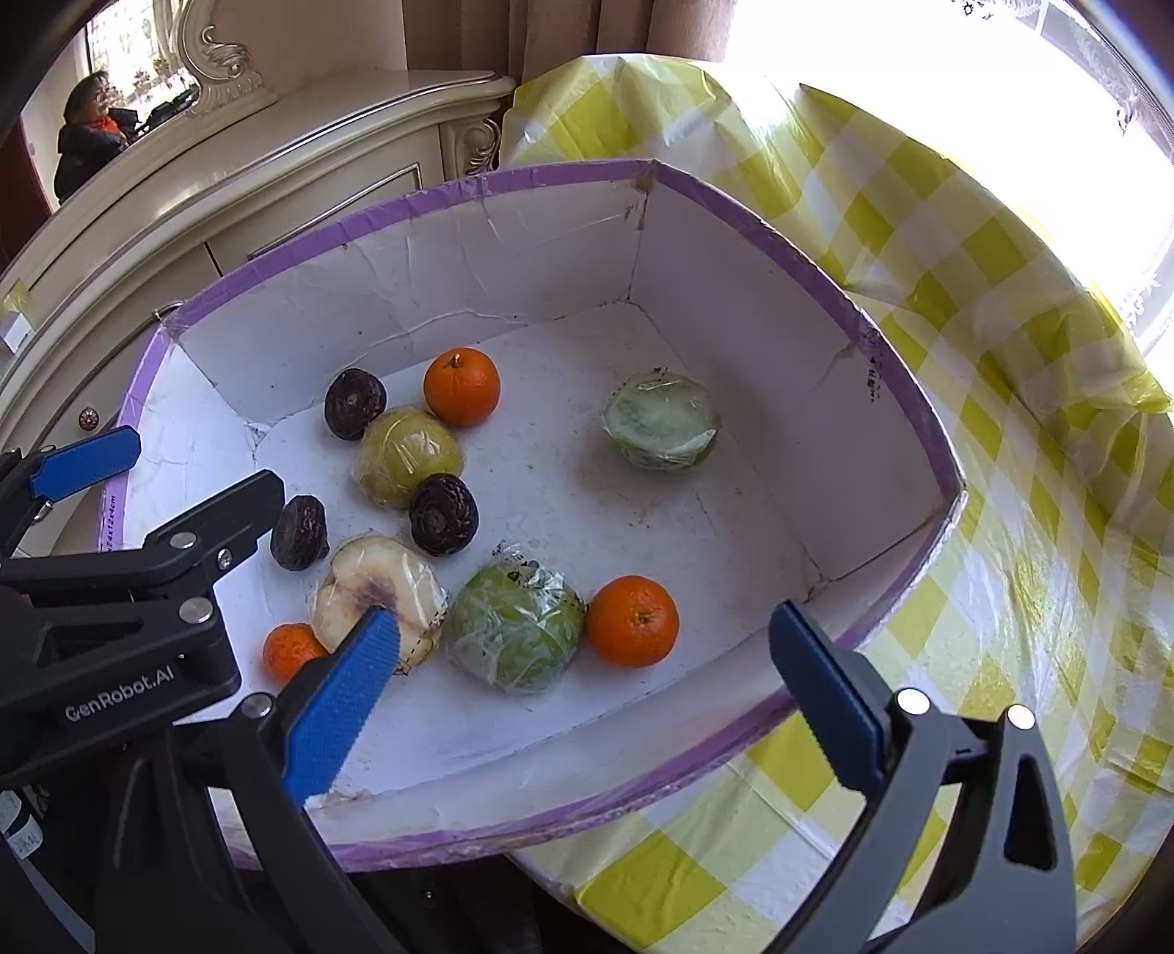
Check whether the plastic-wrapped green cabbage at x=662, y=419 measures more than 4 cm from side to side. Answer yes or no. yes
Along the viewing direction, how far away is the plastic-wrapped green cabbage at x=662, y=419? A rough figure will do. approximately 23 cm
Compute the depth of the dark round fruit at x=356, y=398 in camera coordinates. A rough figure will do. approximately 24 cm
